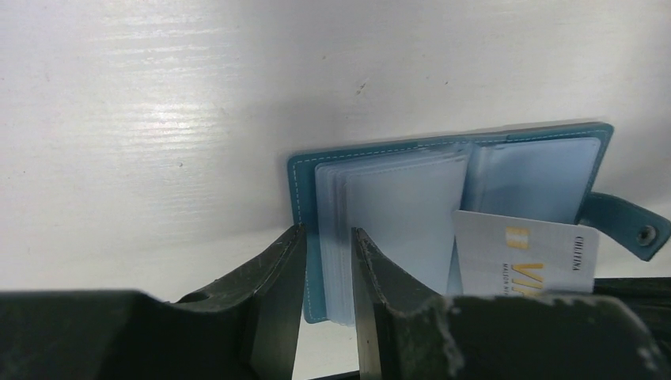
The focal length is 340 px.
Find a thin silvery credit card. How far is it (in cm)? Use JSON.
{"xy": [525, 256], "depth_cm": 14.9}
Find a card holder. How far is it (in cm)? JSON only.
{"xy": [527, 161], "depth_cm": 15.7}
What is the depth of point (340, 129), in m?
0.144
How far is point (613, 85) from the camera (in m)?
0.158
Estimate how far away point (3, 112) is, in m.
0.118
